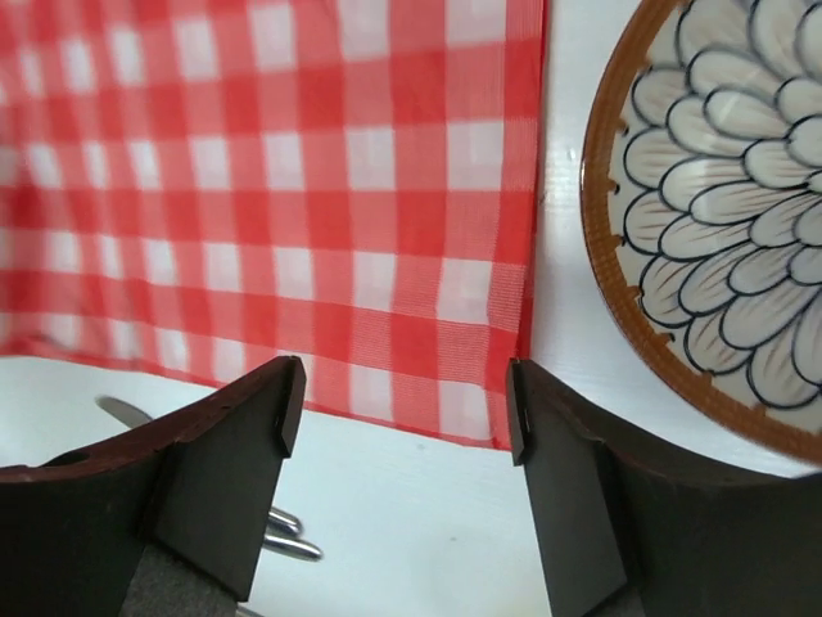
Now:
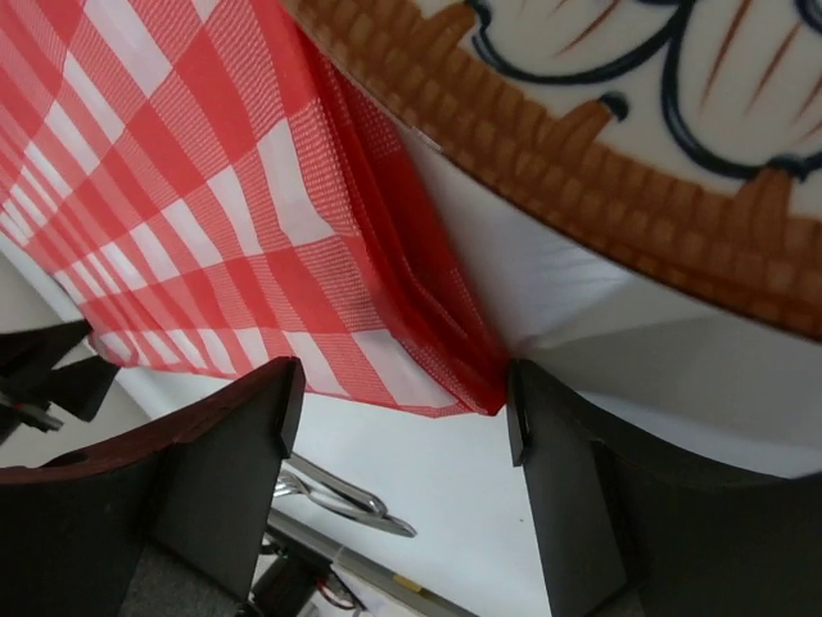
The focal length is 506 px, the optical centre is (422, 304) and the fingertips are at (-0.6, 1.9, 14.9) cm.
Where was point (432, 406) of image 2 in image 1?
[471, 438]
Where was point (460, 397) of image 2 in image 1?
[497, 439]
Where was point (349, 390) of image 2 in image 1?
[398, 417]
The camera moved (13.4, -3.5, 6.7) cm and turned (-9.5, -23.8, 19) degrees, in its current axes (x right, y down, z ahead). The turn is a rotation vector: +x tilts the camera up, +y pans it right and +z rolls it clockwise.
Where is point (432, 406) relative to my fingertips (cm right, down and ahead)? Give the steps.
Same point in image 1: (471, 438)
Lens distortion: small
Corrected for the turn = (471, 438) rotated by (9.5, 23.8, -19) degrees = (732, 301)
Shift in x = 732 − 432 = 300 px
Pixels from centre = 732 − 422 = 310 px
Depth = (focal length × move right − pixels from centre × move ahead) ÷ shift = (506 × 13.4 − 310 × 6.7) ÷ 300 = (6780.4 − 2077) ÷ 300 = 4703.4 ÷ 300 = 15.7 cm
Right of the camera = (x − centre x) × depth ÷ focal length = (432 − 422) × 15.7 ÷ 506 = 0.3 cm
Down from the camera = (y − centre y) × depth ÷ focal length = (406 − 304) × 15.7 ÷ 506 = 3.2 cm
Offset = (right, down, depth) − fingertips = (0.3, 3.2, 15.7) − (-0.6, 1.9, 14.9) = (0.9, 1.3, 0.8) cm
Is that point where the fingertips would close? maybe
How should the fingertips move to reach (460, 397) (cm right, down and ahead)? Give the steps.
Same point in image 1: (497, 439)
Lens distortion: small
Corrected for the turn = (497, 439) rotated by (9.5, 23.8, -19) degrees = (766, 294)
Shift in x = 766 − 460 = 306 px
Pixels from centre = 766 − 422 = 344 px
Depth = (focal length × move right − pixels from centre × move ahead) ÷ shift = (506 × 13.4 − 344 × 6.7) ÷ 306 = (6780.4 − 2304.8) ÷ 306 = 4475.6 ÷ 306 = 14.6 cm
Right of the camera = (x − centre x) × depth ÷ focal length = (460 − 422) × 14.6 ÷ 506 = 1.1 cm
Down from the camera = (y − centre y) × depth ÷ focal length = (397 − 304) × 14.6 ÷ 506 = 2.7 cm
Offset = (right, down, depth) − fingertips = (1.1, 2.7, 14.6) − (-0.6, 1.9, 14.9) = (1.7, 0.8, -0.3) cm
Is that point where the fingertips would close? yes
